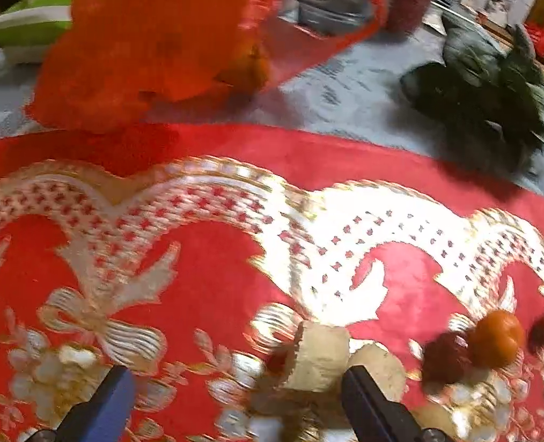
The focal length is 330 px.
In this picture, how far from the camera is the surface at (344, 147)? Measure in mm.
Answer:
It's roughly 214 mm from the lens.
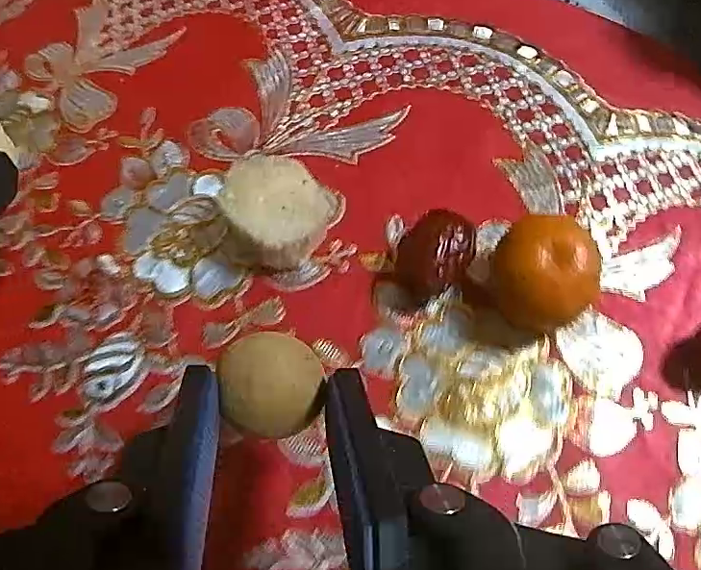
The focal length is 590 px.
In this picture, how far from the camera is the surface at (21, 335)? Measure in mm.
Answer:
It's roughly 180 mm from the lens.
